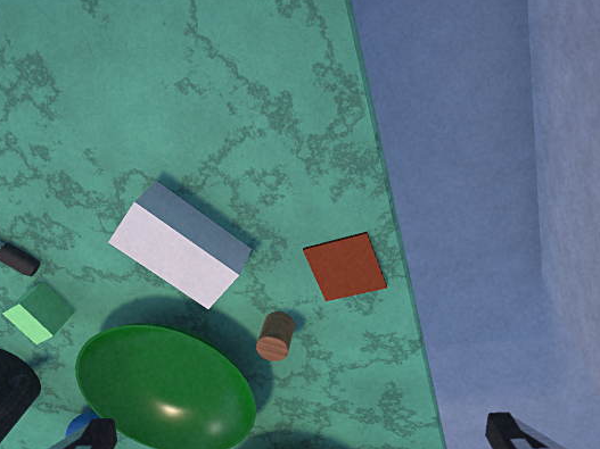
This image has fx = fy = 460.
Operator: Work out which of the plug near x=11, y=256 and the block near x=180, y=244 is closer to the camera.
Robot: the block
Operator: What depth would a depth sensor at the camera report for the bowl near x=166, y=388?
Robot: approx. 0.473 m
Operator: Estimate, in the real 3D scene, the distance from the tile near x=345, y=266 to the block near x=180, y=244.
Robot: approx. 0.128 m
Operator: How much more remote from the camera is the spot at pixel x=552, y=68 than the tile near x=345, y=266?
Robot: approx. 0.433 m
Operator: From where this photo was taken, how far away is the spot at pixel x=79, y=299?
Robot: approx. 0.436 m
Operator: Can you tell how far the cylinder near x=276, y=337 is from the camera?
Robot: approx. 0.377 m
